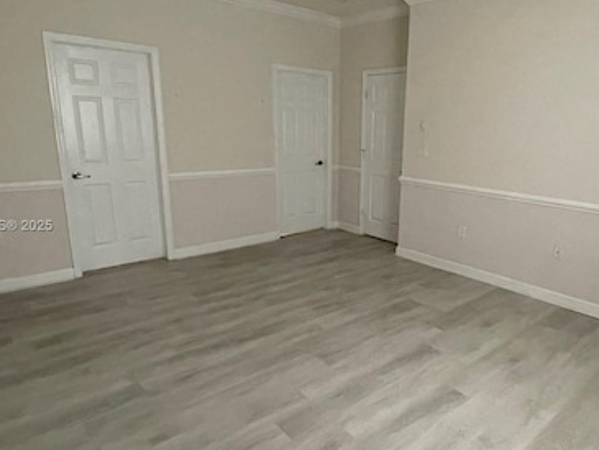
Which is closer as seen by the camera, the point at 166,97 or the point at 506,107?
the point at 506,107

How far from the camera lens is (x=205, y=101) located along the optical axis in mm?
4770

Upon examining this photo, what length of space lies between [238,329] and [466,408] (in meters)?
1.65

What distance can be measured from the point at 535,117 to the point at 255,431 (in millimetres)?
3080

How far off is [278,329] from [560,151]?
8.45ft

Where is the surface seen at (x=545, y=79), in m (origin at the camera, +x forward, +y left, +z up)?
(3.29, -1.97, 1.16)

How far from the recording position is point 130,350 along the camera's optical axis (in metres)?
3.03

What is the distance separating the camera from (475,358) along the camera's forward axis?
269cm

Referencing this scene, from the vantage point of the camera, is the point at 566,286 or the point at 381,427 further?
the point at 566,286

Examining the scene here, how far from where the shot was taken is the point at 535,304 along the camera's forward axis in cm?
343

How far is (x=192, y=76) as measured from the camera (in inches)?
183

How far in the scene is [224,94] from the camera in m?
4.86

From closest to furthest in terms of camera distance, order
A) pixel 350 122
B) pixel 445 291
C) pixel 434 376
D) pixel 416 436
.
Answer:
1. pixel 416 436
2. pixel 434 376
3. pixel 445 291
4. pixel 350 122

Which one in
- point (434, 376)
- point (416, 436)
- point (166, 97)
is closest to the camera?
point (416, 436)

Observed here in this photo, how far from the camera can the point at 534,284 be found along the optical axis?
3589 millimetres

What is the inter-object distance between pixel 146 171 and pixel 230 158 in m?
0.86

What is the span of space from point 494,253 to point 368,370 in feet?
6.44

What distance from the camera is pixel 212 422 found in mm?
2273

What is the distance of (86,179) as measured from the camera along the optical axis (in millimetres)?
4349

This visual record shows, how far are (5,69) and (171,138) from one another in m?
1.33

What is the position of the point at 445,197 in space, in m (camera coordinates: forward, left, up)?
(4.26, -1.48, 0.27)

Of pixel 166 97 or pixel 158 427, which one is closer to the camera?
pixel 158 427

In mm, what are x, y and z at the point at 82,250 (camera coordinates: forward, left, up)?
(4450, 1925, -237)
